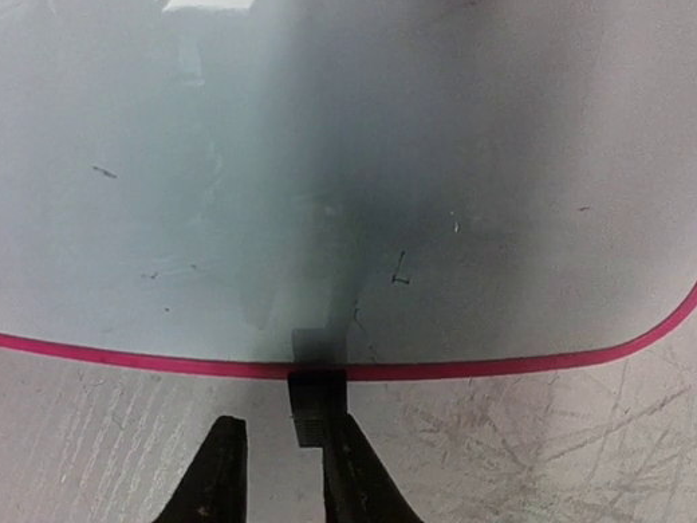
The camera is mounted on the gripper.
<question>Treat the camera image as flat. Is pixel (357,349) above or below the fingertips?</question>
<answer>above</answer>
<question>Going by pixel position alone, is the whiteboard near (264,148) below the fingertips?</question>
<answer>no</answer>
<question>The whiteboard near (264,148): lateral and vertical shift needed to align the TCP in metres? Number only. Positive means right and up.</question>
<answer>-0.005, +0.063</answer>
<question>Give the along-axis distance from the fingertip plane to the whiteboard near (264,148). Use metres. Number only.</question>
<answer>0.007</answer>
